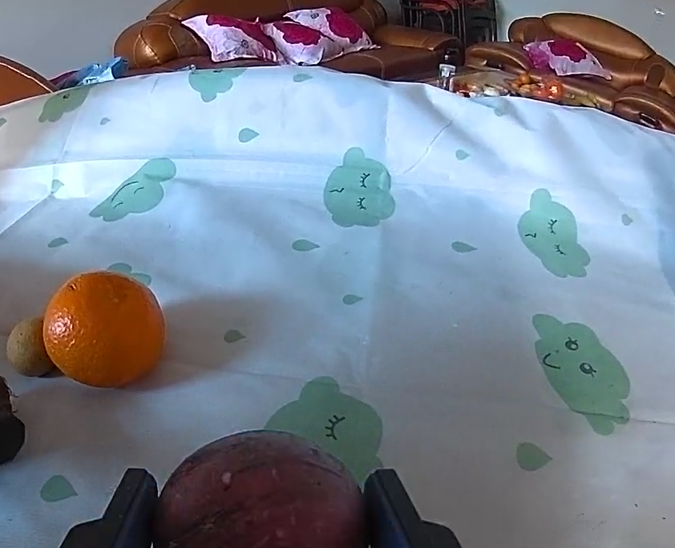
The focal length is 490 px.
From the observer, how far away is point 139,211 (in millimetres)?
289

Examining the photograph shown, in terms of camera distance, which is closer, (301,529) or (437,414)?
(301,529)

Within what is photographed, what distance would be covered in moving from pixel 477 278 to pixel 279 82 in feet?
0.642

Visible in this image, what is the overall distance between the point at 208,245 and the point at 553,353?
179mm

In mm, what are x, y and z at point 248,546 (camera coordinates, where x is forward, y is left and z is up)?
(84, 16, -53)

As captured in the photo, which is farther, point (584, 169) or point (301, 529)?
point (584, 169)

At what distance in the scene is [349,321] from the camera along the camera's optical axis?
208mm

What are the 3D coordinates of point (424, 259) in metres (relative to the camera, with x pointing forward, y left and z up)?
(0.251, -0.045, 0.008)

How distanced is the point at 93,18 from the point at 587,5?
345.0 cm

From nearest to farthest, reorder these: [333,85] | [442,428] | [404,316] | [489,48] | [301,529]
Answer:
[301,529]
[442,428]
[404,316]
[333,85]
[489,48]

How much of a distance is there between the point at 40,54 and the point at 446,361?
2.654 meters

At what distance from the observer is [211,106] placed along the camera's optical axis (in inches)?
13.00

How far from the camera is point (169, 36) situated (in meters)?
2.182

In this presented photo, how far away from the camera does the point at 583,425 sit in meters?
0.165

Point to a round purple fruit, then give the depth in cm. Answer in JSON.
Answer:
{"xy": [262, 531], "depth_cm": 8.5}

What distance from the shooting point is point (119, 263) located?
24.2cm

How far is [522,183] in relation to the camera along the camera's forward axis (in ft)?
0.955

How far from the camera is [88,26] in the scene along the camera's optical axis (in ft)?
7.076
